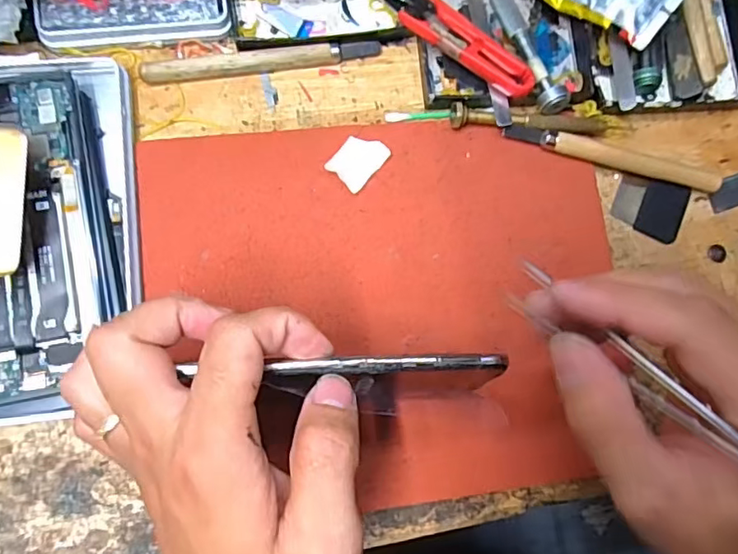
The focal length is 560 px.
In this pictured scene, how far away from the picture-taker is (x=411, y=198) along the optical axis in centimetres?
30.7

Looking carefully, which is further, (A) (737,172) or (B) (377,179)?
(A) (737,172)

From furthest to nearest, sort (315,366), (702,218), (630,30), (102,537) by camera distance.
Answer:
(702,218) → (630,30) → (102,537) → (315,366)

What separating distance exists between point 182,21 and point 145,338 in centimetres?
18.9

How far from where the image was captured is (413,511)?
287 millimetres

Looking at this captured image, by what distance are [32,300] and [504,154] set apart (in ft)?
0.84

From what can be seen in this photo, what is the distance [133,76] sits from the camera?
0.988 ft

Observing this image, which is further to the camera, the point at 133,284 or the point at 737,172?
the point at 737,172

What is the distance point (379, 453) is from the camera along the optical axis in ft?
0.93

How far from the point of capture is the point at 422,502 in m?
0.29

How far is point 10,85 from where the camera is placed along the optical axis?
27.9 centimetres

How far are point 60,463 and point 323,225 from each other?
175 mm

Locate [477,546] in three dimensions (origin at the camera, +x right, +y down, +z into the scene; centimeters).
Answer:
(8.3, 20.8, 42.8)

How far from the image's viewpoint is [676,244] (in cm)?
32.5

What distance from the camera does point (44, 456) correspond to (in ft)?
0.89

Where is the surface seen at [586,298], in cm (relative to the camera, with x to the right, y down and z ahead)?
(7.5, 0.8, 19.1)

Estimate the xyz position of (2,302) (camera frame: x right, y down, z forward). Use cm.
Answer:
(-17.5, 1.2, 26.5)

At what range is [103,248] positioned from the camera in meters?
0.28

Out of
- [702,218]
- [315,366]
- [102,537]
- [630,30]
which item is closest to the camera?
[315,366]

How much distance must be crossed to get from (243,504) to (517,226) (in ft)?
0.68

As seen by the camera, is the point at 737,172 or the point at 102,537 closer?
the point at 102,537

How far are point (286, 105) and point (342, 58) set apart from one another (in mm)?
43

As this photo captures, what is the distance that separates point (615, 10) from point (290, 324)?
9.76 inches
